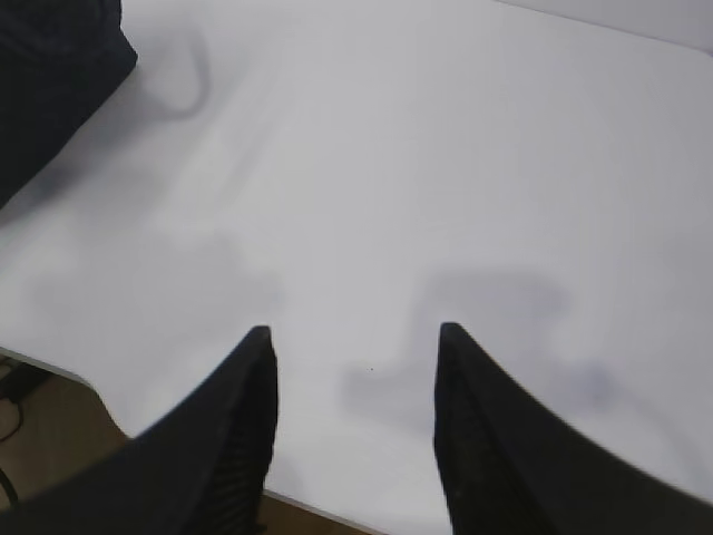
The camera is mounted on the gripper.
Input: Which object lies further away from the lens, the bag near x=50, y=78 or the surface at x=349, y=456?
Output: bag near x=50, y=78
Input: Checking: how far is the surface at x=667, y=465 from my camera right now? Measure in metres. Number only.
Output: 0.341
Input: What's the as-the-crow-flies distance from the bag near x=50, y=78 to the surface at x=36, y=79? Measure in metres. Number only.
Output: 0.023
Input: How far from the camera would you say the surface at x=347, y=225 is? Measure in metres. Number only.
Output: 0.433
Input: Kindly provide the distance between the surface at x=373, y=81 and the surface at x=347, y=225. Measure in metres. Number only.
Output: 0.186
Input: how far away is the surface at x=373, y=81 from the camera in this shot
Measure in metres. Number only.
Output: 0.544
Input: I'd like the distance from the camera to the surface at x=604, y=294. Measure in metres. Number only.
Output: 0.412
